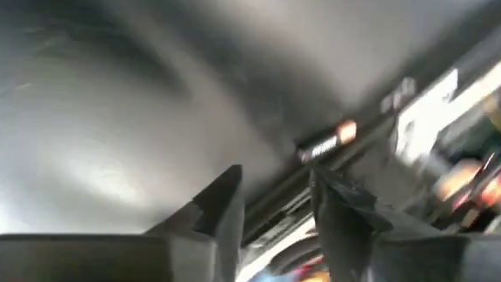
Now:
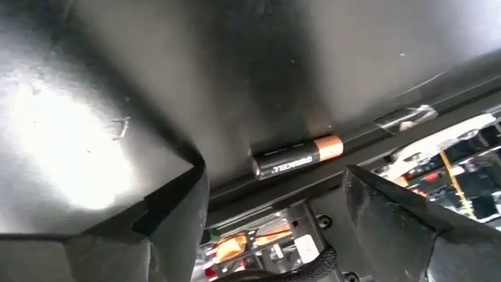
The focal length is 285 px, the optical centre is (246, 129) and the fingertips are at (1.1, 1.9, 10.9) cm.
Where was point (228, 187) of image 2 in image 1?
[285, 180]
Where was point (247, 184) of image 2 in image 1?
[299, 171]
